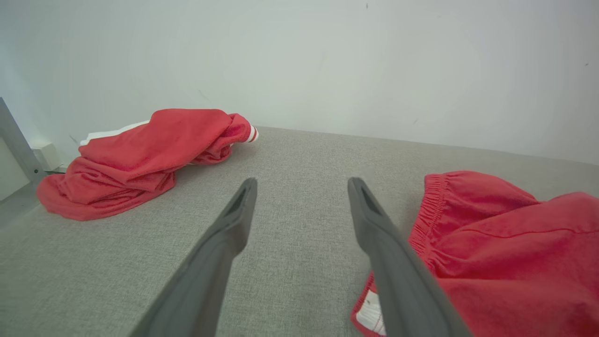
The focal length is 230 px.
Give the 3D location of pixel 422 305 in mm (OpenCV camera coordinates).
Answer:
(32, 33, 58)

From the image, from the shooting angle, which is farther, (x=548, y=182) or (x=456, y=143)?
(x=456, y=143)

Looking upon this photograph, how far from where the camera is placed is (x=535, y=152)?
624 millimetres

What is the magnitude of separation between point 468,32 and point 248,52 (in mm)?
517

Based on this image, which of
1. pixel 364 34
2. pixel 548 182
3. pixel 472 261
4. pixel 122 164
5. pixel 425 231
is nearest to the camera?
pixel 472 261

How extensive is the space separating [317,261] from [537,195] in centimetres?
34.5

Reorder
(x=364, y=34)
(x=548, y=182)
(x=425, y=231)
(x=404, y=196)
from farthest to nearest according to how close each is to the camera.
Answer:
(x=364, y=34), (x=548, y=182), (x=404, y=196), (x=425, y=231)

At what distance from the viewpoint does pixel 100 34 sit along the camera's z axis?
0.550 meters

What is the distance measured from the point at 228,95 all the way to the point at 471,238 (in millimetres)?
607

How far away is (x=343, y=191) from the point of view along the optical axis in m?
0.288

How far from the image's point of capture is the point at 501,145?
62.3 cm

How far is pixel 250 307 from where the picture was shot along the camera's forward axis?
0.582 feet

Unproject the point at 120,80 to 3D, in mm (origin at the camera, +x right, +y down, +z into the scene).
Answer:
(-495, -271, 605)

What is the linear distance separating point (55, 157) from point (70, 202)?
0.746 meters

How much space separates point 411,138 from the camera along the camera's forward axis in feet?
2.087

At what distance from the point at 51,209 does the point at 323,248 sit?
29.8 cm

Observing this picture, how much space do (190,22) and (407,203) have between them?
24.36 inches

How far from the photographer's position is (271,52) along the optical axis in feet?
1.813

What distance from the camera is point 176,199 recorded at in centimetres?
26.3

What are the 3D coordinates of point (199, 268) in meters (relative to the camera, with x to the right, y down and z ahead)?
(-0.029, 0.026, 0.065)

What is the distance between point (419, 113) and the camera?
601mm

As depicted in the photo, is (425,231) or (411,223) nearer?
(425,231)

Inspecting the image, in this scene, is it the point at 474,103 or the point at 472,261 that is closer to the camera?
the point at 472,261
